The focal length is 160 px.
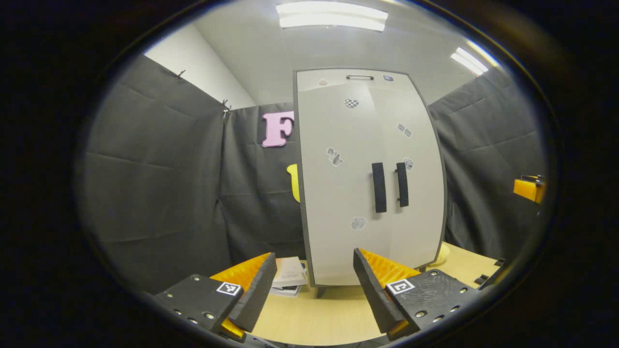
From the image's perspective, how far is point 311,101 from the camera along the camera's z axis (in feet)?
1.51

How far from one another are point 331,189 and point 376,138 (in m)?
0.21

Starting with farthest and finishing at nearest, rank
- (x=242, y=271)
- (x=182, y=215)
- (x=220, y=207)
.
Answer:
1. (x=220, y=207)
2. (x=182, y=215)
3. (x=242, y=271)

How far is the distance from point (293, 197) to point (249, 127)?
26.62 inches

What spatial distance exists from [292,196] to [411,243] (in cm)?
78.9

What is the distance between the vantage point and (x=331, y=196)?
1.398 ft

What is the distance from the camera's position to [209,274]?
0.64 meters

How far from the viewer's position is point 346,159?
0.42 m

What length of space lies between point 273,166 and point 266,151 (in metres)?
0.14

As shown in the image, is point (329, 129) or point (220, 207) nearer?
point (329, 129)

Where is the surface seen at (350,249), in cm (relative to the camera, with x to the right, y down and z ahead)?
(12.0, 24.5, 40.8)

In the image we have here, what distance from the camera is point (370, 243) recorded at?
400 mm

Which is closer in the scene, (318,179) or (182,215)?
(318,179)

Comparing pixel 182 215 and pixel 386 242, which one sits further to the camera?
pixel 182 215

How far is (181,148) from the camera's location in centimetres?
66.2

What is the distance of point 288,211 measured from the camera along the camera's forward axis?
101.0cm

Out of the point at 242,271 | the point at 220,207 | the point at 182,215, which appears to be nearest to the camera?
the point at 242,271

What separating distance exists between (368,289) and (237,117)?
1.32 m

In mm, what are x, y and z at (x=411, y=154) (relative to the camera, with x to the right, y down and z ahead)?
(311, -82, 400)

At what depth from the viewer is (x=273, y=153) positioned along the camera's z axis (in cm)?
104.4

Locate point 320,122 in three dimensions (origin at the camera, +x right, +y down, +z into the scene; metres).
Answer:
(0.031, -0.192, 0.446)

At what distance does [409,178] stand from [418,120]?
9.38 inches

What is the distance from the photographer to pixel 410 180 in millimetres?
395
